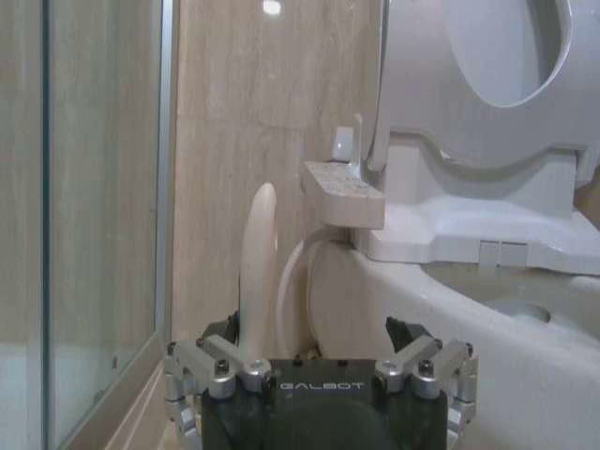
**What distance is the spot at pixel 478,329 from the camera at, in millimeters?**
244 mm.

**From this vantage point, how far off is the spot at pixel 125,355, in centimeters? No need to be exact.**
55 cm.

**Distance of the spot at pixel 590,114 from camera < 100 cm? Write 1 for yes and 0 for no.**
1

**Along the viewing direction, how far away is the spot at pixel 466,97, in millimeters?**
441 mm.

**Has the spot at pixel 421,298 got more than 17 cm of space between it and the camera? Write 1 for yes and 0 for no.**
1

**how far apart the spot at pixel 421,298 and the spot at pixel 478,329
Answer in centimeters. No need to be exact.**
6 cm.

